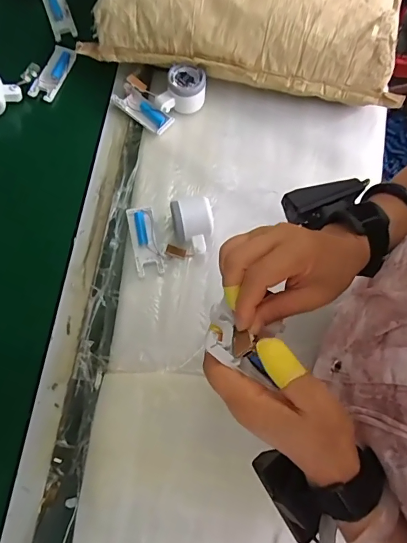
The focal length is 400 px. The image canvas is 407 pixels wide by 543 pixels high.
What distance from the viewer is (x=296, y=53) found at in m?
0.584

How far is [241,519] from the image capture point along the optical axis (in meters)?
0.508

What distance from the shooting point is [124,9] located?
1.912 ft

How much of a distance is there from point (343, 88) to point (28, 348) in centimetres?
75.5

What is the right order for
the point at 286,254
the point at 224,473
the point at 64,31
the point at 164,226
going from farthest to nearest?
the point at 64,31 > the point at 164,226 > the point at 224,473 > the point at 286,254

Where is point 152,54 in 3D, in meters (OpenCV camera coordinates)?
(-0.076, -0.323, 0.610)

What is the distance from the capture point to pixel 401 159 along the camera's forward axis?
132.9 cm

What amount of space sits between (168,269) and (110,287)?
0.289 ft

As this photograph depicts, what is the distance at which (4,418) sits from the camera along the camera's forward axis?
75.9 centimetres

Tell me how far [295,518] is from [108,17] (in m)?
0.656

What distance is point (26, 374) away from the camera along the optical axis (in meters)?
0.811

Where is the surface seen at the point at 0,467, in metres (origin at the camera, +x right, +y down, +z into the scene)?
(-0.368, 0.356, 0.705)

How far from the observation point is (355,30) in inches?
22.42

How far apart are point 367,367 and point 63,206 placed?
0.687m

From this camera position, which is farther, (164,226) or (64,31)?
(64,31)

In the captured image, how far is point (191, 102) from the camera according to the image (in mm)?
643

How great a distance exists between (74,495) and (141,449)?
0.102 m

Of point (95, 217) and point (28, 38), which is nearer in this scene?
point (95, 217)

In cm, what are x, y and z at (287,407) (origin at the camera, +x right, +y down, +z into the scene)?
(5.6, 9.1, 26.6)

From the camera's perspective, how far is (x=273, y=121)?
65.6 cm

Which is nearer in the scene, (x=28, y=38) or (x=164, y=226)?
(x=164, y=226)

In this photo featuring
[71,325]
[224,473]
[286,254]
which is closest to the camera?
[286,254]

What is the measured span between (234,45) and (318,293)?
439 mm
